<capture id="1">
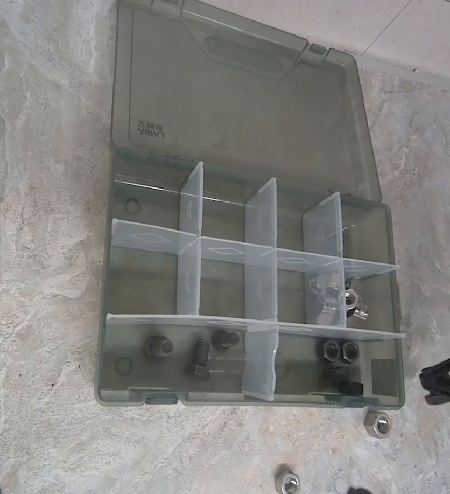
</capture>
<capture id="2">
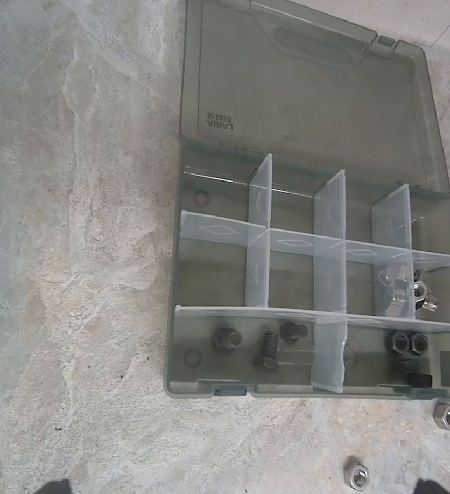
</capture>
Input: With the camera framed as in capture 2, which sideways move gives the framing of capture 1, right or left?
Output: Right.
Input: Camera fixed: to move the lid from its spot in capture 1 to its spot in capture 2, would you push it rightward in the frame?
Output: Yes.
